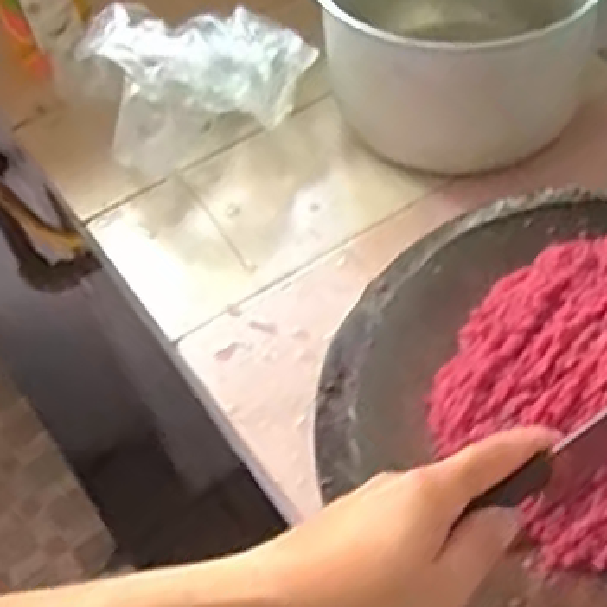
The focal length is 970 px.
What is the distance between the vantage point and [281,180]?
84.8cm

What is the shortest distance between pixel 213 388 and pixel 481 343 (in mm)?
198

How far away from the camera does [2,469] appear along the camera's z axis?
1.106 metres

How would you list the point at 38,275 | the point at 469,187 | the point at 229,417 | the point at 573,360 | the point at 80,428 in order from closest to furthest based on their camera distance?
1. the point at 573,360
2. the point at 229,417
3. the point at 469,187
4. the point at 38,275
5. the point at 80,428

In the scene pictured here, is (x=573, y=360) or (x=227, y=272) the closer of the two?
(x=573, y=360)

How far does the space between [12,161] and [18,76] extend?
3.94 inches

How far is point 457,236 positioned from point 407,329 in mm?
89

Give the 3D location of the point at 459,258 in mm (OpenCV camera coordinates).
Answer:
(107, -31, 658)

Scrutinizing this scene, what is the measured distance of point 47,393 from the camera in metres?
1.402

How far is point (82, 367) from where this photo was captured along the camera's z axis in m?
1.392

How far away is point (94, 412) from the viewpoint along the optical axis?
145.6 cm

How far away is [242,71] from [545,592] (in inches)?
18.09

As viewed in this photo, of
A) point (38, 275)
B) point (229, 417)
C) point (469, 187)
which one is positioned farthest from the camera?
point (38, 275)

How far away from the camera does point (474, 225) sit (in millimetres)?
677

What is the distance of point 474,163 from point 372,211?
9.3 centimetres

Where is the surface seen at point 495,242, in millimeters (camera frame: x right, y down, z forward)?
(133, -42, 662)

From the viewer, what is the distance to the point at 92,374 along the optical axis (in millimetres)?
1406

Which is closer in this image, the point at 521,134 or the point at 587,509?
the point at 587,509

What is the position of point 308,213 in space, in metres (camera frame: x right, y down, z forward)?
(0.004, -0.072, 0.777)

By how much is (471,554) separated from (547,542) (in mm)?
147

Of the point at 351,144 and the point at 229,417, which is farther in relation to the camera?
the point at 351,144

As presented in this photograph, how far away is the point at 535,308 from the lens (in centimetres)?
61.3

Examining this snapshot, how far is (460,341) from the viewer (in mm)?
616
